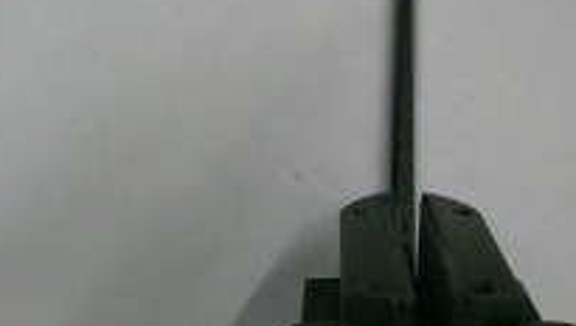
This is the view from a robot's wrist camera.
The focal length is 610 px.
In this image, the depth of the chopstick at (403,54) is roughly 136 millimetres.
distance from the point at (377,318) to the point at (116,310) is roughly 55 millimetres
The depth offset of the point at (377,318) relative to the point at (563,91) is -57 millimetres.
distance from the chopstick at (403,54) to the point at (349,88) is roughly 15 millimetres
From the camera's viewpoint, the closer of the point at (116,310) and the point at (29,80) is the point at (116,310).
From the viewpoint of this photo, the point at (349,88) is 132 millimetres away.
